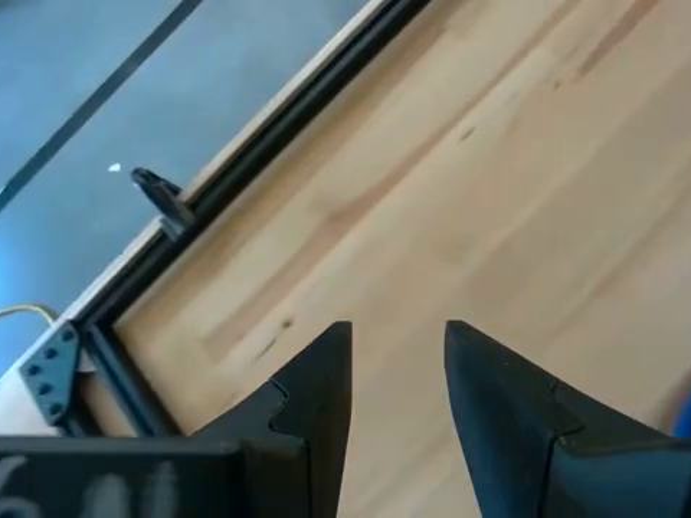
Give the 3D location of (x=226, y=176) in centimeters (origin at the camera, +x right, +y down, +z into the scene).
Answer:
(-9.8, -6.9, 39.1)

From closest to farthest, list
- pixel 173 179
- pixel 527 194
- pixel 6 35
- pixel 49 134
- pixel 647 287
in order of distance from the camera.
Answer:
pixel 647 287 → pixel 527 194 → pixel 173 179 → pixel 49 134 → pixel 6 35

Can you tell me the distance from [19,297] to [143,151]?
64.8 cm

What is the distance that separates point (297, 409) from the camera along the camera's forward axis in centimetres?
6.5

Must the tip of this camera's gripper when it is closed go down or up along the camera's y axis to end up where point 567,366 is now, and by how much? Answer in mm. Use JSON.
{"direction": "down", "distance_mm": 49}

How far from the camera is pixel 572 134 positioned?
1.077ft

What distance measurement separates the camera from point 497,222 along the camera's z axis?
0.33 m

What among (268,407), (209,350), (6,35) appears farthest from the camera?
(6,35)

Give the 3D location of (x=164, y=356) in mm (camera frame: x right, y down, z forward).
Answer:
(-147, 79, 383)

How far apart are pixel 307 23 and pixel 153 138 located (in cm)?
63.8

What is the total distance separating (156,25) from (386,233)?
1760 millimetres

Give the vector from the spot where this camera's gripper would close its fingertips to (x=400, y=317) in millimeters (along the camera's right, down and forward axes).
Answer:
(26, 22, 224)

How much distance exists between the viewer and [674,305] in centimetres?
28.4

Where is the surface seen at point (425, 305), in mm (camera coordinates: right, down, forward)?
(57, 33, 330)

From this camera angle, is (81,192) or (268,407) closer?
(268,407)

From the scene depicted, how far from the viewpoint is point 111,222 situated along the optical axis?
1.56m

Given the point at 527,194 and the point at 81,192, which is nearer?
the point at 527,194

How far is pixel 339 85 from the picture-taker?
0.39 m

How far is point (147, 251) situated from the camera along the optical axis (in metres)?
0.39

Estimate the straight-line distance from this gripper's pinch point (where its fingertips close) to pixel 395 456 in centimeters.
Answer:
23.4

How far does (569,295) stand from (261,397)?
28.5cm

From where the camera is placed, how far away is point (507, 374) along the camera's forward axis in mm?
76

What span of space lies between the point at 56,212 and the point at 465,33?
1.68 m

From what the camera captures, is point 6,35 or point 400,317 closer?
point 400,317

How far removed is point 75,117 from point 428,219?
5.913ft

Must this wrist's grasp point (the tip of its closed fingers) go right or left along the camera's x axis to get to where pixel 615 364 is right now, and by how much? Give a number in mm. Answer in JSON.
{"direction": "right", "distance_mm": 157}

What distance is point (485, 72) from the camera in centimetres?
35.9
